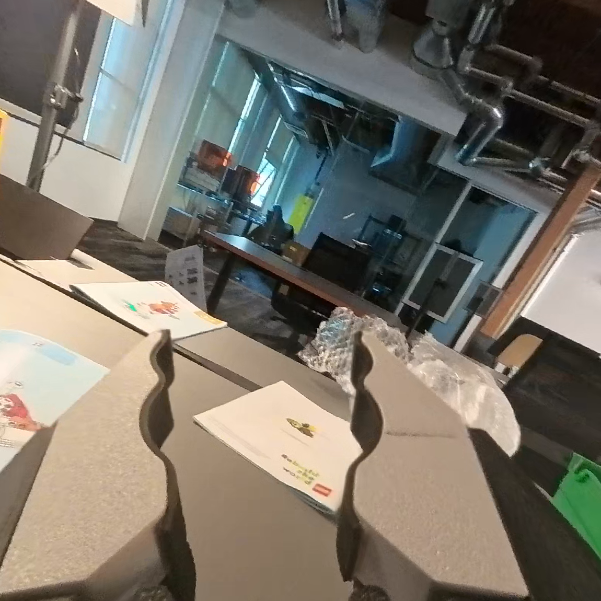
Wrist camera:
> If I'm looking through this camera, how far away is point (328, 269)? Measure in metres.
3.323 m
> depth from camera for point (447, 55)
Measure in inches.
175.3 in
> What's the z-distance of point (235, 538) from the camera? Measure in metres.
0.211 m
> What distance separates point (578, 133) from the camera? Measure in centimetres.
492.2 cm
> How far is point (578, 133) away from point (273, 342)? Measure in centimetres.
397.9 cm
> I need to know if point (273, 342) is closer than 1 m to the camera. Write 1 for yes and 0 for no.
0
